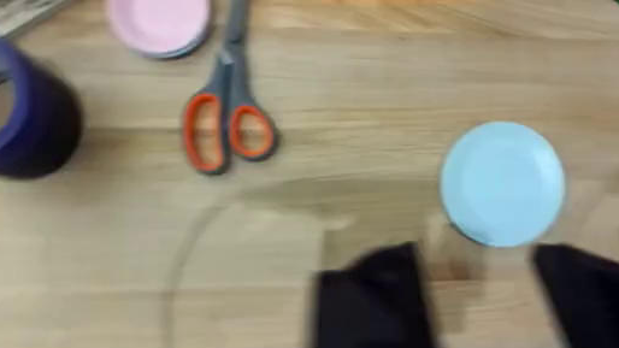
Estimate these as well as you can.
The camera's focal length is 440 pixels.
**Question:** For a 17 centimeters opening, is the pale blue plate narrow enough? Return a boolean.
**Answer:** True

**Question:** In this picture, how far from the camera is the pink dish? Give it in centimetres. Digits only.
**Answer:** 37.2

